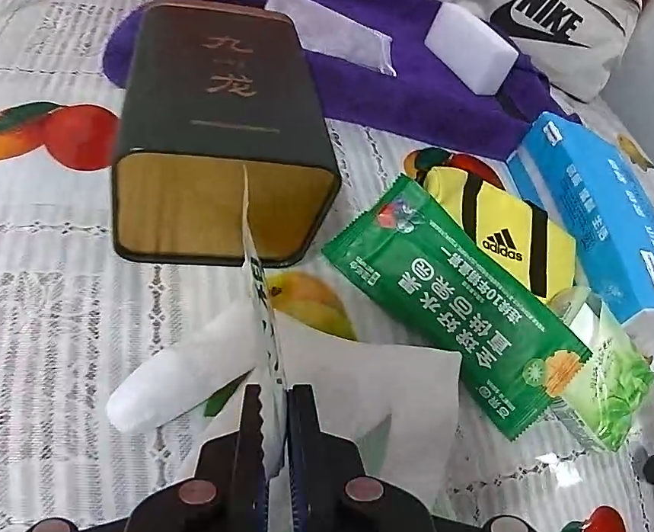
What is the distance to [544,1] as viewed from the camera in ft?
1.39

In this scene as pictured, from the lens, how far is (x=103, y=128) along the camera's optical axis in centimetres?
21.6

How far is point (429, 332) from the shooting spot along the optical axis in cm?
20.3

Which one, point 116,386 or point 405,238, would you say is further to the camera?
point 405,238

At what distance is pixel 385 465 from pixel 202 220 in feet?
0.37

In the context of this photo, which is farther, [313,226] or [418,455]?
[313,226]

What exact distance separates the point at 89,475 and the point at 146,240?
0.09 m

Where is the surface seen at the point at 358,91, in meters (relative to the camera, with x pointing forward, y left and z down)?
(0.268, -0.021, -0.104)

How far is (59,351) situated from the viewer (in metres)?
0.15

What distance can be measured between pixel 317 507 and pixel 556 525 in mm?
167

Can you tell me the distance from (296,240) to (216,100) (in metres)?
0.07

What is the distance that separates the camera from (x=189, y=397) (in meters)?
0.15

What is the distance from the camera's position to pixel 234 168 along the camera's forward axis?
15.0 centimetres

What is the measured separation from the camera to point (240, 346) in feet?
0.53

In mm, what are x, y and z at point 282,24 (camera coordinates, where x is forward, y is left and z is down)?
(212, 19, -121)

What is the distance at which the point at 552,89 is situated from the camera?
0.49 metres

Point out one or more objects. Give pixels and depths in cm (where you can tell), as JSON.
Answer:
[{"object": "dark green tin", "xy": [222, 109], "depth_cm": 15.6}, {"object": "thin printed packet", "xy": [260, 307]}, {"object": "green sachet", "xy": [458, 307], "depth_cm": 20.4}, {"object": "purple towel", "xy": [405, 101], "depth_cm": 27.8}, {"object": "white glove", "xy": [177, 383], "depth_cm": 14.6}]

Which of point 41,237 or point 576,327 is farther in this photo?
point 576,327
